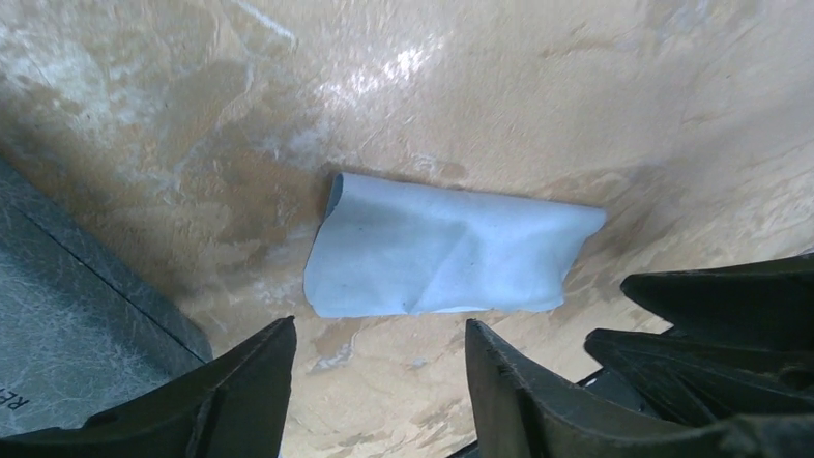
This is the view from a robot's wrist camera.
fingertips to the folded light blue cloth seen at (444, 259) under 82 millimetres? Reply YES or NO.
YES
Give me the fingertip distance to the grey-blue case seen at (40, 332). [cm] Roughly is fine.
Approximately 9 centimetres.
